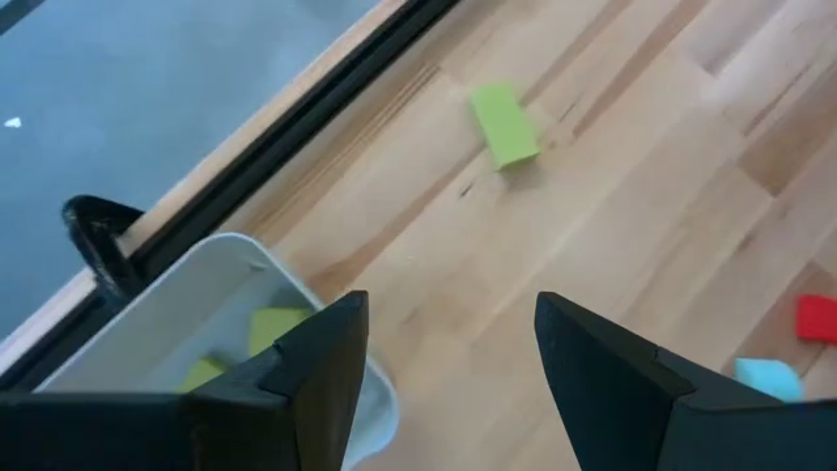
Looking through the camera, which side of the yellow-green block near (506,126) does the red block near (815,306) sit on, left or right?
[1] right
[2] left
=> [1] right
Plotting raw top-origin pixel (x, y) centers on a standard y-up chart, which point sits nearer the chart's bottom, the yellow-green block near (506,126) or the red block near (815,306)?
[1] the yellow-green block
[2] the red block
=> [1] the yellow-green block
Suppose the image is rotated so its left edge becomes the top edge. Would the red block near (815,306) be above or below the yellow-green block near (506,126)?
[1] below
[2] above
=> [1] below
